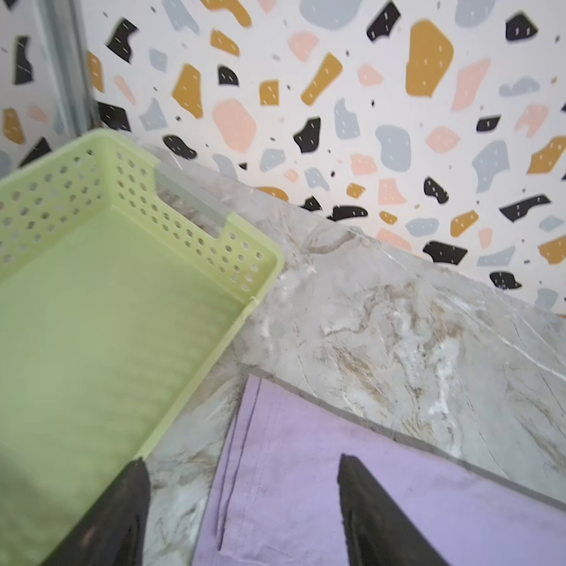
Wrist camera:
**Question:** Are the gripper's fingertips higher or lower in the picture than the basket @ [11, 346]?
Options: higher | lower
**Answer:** lower

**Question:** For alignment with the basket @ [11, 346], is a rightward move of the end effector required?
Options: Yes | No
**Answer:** No

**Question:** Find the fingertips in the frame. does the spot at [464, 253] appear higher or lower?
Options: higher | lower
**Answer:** higher

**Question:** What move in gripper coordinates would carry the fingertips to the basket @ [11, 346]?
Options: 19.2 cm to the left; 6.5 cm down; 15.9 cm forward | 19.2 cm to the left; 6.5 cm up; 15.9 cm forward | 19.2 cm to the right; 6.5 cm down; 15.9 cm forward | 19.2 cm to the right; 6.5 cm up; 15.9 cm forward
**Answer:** 19.2 cm to the left; 6.5 cm down; 15.9 cm forward

